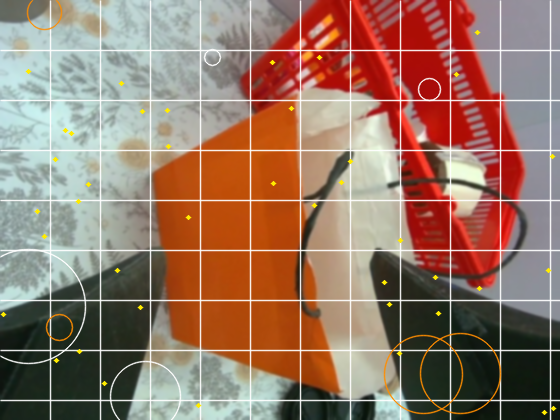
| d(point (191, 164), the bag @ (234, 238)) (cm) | 10.0 |
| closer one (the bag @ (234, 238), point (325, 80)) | bag @ (234, 238) |
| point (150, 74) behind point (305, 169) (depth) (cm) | 10.9 |
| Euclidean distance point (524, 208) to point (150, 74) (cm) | 81.2 |
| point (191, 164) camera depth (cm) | 36.1 |
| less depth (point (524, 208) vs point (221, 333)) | point (221, 333) |
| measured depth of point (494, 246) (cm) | 52.6 |
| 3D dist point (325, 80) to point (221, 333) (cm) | 31.6 |
